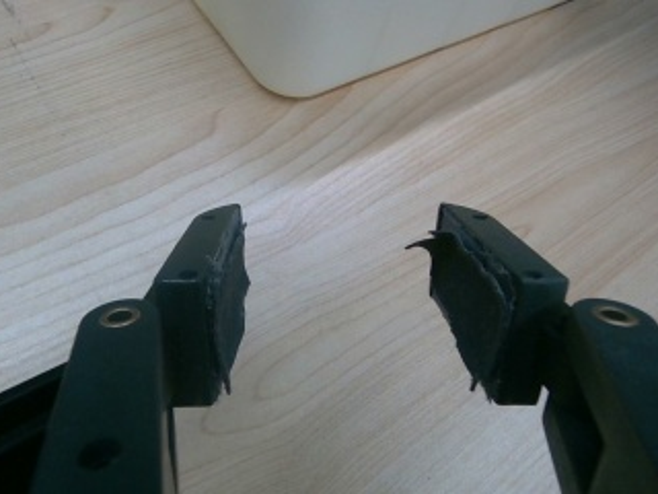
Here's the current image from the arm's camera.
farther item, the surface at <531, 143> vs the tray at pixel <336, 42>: the surface at <531, 143>
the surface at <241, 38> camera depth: 22.3 centimeters
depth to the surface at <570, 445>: 7.0 centimeters
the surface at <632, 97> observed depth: 28.7 centimeters
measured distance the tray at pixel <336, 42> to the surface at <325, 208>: 7.8 centimeters
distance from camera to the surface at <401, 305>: 19.1 centimeters
